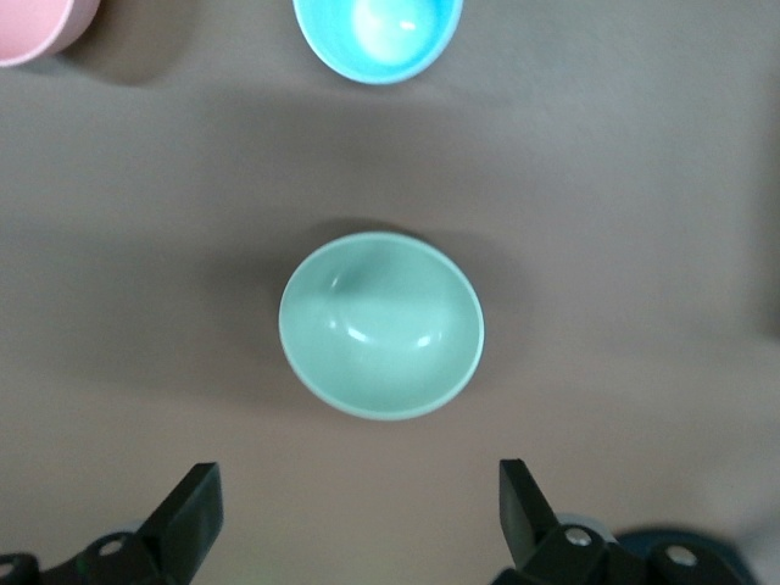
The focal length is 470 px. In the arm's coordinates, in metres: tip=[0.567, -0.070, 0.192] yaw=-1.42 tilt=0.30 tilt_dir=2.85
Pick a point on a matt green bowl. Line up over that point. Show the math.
Matt green bowl: pixel (383, 326)
Spot straight below the gripper: (408, 281)
Gap right in the image ≈ -0.019 m
Gap up in the image ≈ -0.038 m
Image right, in the arm's axes = (cos(yaw), sin(yaw)) = (cos(-1.42), sin(-1.42)) = (0.150, -0.989)
Image up, in the arm's axes = (-sin(yaw), cos(yaw)) = (0.989, 0.150)
Move = gap right × image right + gap up × image up = -0.019 × (0.150, -0.989) + (-0.038) × (0.989, 0.150) = (-0.040, 0.013) m
Goal = tip + move = (0.567, -0.070) + (-0.040, 0.013) = (0.527, -0.057) m
Distance to move = √((-0.040)² + 0.013²) = 0.042 m
Lined up already (within 0.02 m)? 0.042 ≥ 0.02, so no
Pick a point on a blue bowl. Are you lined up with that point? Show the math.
Blue bowl: pixel (372, 42)
Spot straight below the gripper: (408, 281)
Gap right in the image ≈ -0.023 m
Gap up in the image ≈ 0.151 m
Image right, in the arm's axes = (cos(yaw), sin(yaw)) = (cos(-1.42), sin(-1.42)) = (0.150, -0.989)
Image up, in the arm's axes = (-sin(yaw), cos(yaw)) = (0.989, 0.150)
Move = gap right × image right + gap up × image up = -0.023 × (0.150, -0.989) + 0.151 × (0.989, 0.150) = (0.146, 0.045) m
Goal = tip + move = (0.567, -0.070) + (0.146, 0.045) = (0.713, -0.025) m
Distance to move = √(0.146² + 0.045²) = 0.153 m
Lined up (within 0.02 m)? 0.153 ≥ 0.02, so no
